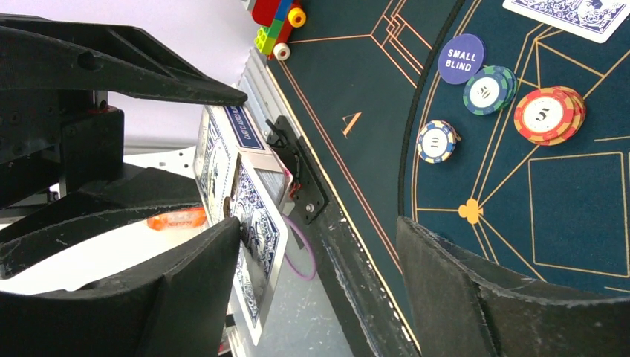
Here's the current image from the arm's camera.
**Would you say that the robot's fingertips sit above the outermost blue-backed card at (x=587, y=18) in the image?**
no

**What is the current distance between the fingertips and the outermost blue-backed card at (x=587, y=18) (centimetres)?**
26.4 centimetres

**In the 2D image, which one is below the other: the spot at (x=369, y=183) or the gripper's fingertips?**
the gripper's fingertips

